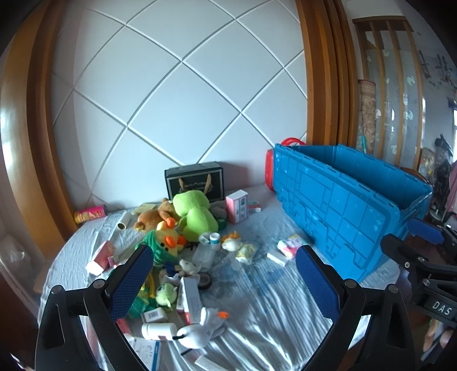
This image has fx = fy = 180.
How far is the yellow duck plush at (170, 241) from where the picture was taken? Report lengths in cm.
Roughly 50.7 centimeters.
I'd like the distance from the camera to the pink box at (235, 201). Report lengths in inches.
It's 27.1 inches away.
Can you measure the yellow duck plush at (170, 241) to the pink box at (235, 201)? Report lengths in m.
approx 0.299 meters
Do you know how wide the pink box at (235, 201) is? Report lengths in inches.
I'd say 3.6 inches.
